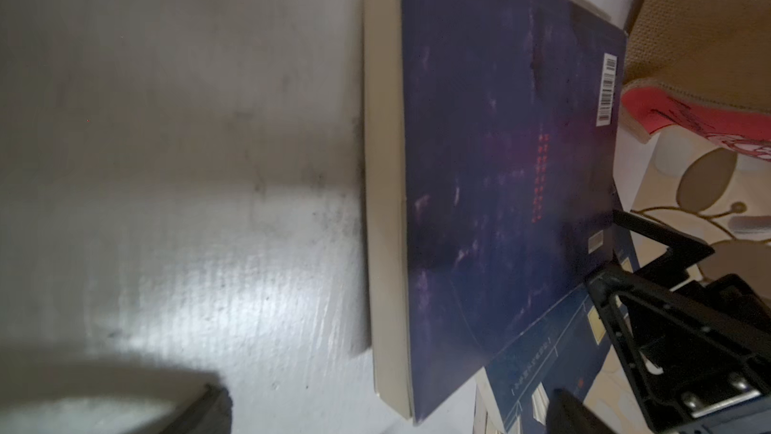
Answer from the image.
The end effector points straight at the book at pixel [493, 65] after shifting 37 millimetres to the right and 84 millimetres up.
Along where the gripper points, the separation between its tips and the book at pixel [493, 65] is 62 millimetres.
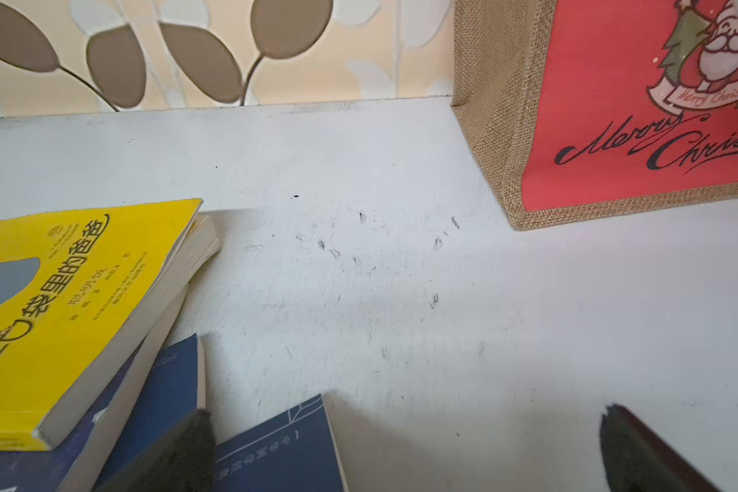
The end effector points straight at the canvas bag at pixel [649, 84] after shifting 148 millimetres to the right and 49 millimetres up.
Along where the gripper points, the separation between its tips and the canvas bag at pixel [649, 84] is 179 millimetres.
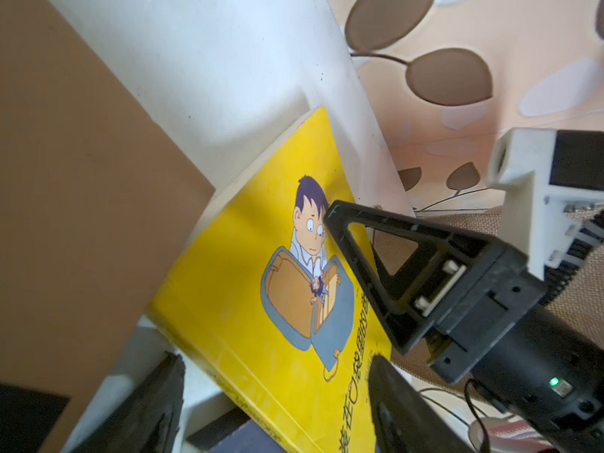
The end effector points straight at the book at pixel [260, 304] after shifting 7 millimetres to the left and 10 millimetres up.
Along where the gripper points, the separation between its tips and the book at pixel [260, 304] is 20 millimetres.
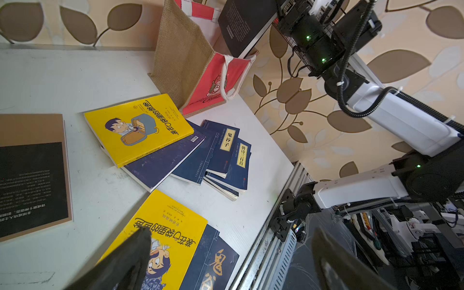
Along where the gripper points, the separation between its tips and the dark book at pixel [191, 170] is 290 millimetres.
